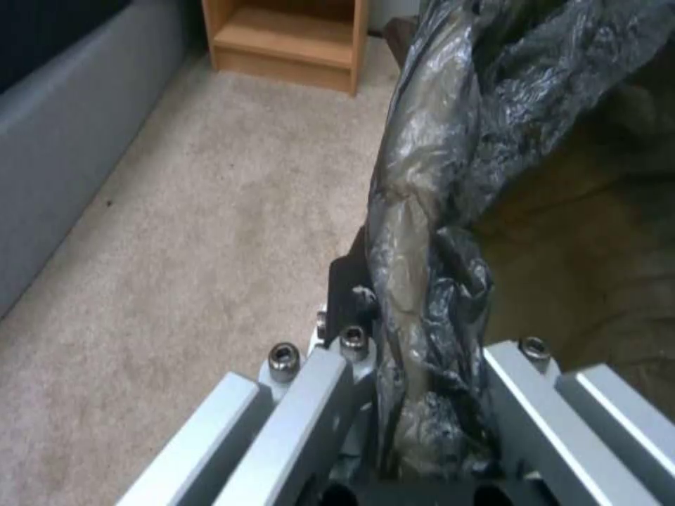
> What distance separates the point at x=165, y=57 from the camera? (in inches)
31.6 inches.
> What distance separates the point at x=58, y=171 from the camera? (in inches)
21.2 inches.
> What distance separates the point at x=122, y=402 from the camera? (in inches)
17.6 inches.
> What distance separates the point at x=219, y=222 from the camera? (in inches)
24.7 inches.
> What distance separates the point at x=181, y=301 from the camera? (in inches)
21.0 inches.
> What distance separates the point at x=374, y=122 from the camera? (in inches)
33.1 inches.
> The point at x=45, y=29 is how far from the camera? (in inches)
19.9 inches.
> Estimate how far the point at x=219, y=222 lies from the point at x=181, y=301 in the physical scene. (in inches)
5.5 inches.
